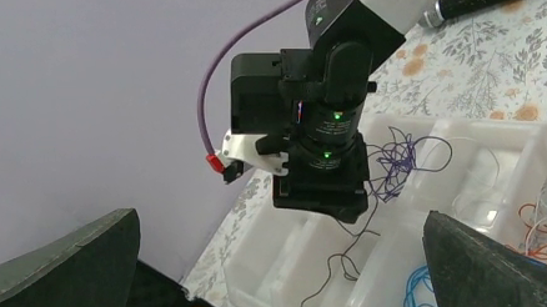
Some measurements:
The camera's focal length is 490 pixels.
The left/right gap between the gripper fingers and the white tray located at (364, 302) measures 8.6 centimetres to the right.
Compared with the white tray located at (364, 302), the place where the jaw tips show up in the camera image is higher.
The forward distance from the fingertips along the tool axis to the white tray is 14.4 centimetres.
